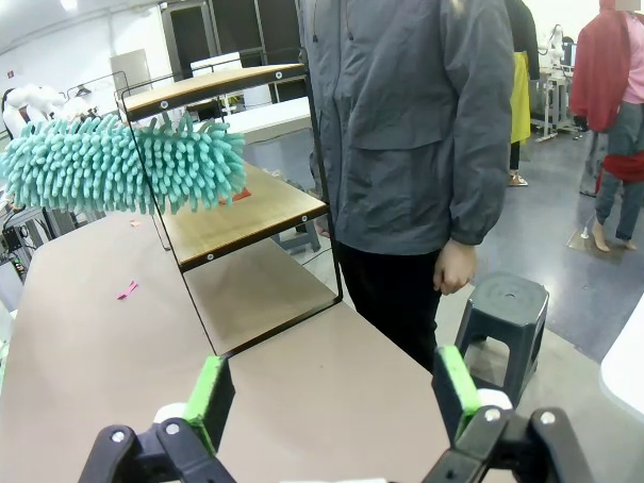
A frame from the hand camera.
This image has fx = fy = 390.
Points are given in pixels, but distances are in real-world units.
What's the spatial distance between the spot at <188, 455> and the spot at <368, 177>?
Answer: Looks like 0.623 m.
Find the distance between the spot at <522, 342> and the camera.
Answer: I'd estimate 1.013 m.
Checking: how far is the spot at <213, 133> from the spot at <522, 342>?
Answer: About 1.036 m apart.
Taking 0.2 m as the threshold, is the spot at <213, 133> beyond it from the camera? Reply YES or NO.
Answer: YES
